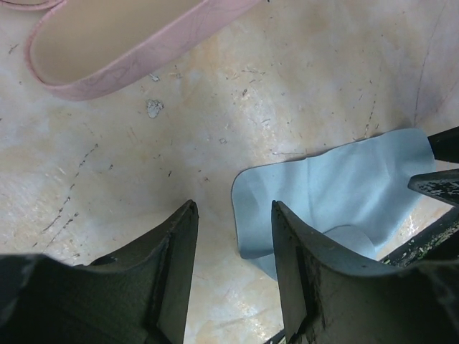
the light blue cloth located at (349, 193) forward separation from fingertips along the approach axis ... 2.6 cm
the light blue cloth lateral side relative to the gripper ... right
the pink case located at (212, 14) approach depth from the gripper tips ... 1.7 cm
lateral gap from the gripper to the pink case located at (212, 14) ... 0.8 cm left
